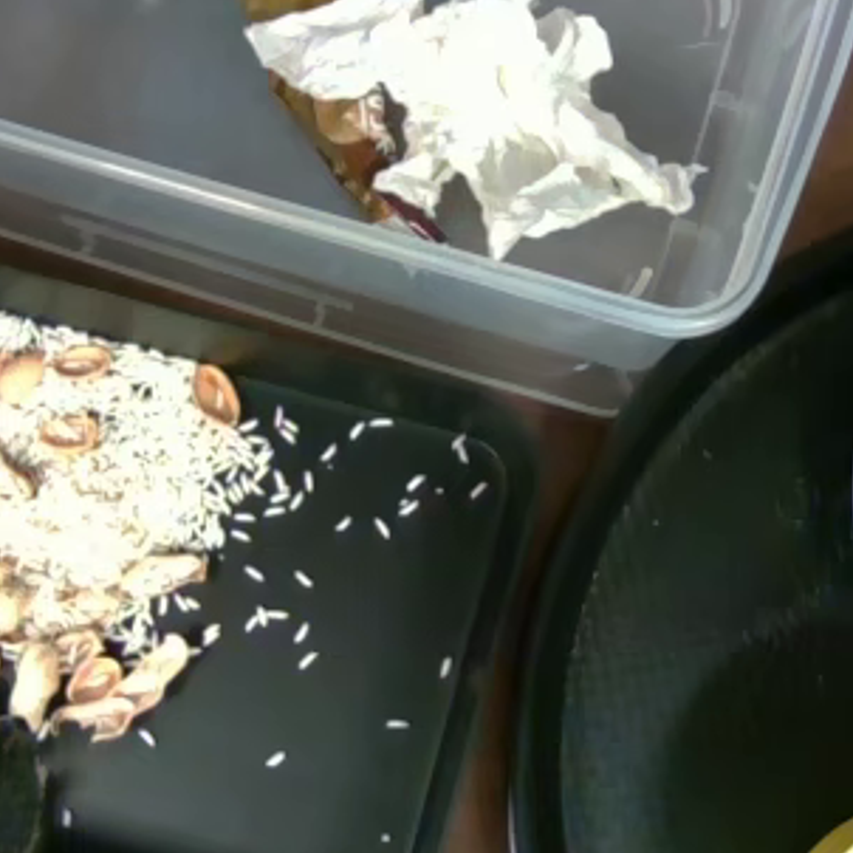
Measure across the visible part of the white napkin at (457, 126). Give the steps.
True size ≈ 7.9 cm
Opposite edges: (387, 191), (577, 18)
Size in the image = √((577 − 387)² + (191 − 18)²) = 257 px
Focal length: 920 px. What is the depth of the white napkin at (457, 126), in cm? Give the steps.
Distance from the camera = focal length × true size / size in the image = 920 × 7.9 / 257 = 28.3 cm
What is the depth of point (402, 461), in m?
0.301
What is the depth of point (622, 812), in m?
0.280
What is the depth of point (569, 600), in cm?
28.2
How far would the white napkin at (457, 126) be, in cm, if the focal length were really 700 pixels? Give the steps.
Distance from the camera = focal length × true size / size in the image = 700 × 7.9 / 257 = 21.5 cm
